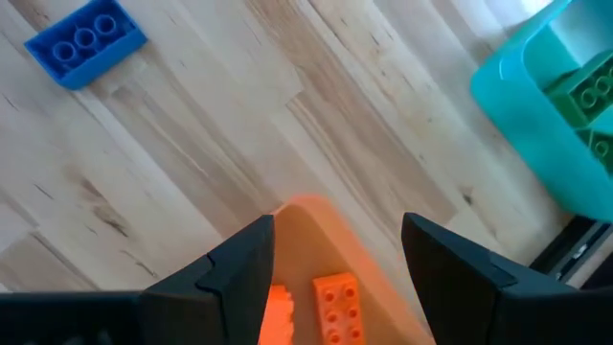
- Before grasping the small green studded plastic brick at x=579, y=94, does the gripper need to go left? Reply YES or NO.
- NO
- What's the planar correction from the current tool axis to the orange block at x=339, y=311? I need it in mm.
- The alignment correction needed for the orange block at x=339, y=311 in the gripper frame is 10 mm right and 128 mm down.
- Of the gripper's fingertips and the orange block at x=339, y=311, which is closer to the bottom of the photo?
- The orange block at x=339, y=311 is closer to the bottom edge than the gripper's fingertips.
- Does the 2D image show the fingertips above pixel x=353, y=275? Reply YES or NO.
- YES.
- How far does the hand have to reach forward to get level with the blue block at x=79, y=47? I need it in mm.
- Around 128 mm forward.
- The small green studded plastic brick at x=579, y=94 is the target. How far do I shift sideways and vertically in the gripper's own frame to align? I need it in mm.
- Move the gripper 196 mm right and 29 mm up.
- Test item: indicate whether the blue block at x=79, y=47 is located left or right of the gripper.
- Hmm, left.
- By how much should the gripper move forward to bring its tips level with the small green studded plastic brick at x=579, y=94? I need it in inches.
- Something like 5.9 in.
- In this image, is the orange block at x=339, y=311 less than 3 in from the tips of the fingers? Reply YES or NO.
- NO
